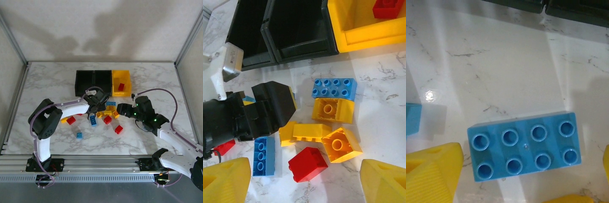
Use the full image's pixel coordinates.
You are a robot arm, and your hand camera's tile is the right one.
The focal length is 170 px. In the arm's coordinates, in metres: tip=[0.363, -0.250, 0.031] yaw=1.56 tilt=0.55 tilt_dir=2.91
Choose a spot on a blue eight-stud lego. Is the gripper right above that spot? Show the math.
Blue eight-stud lego: pixel (523, 146)
Where the gripper would land: (532, 151)
Gap right in the image ≈ -0.005 m
Gap up in the image ≈ 0.003 m
Image right, in the arm's axes = (cos(yaw), sin(yaw)) = (cos(1.56), sin(1.56)) = (0.011, 1.000)
Image up, in the arm's axes = (-sin(yaw), cos(yaw)) = (-1.000, 0.011)
Move = gap right × image right + gap up × image up = -0.005 × (0.011, 1.000) + 0.003 × (-1.000, 0.011) = (-0.003, -0.005) m
New position = tip + move = (0.363, -0.250) + (-0.003, -0.005) = (0.360, -0.255) m
Length of the move = √((-0.003)² + (-0.005)²) = 0.006 m
Lined up (within 0.02 m)? 0.006 < 0.02, so yes
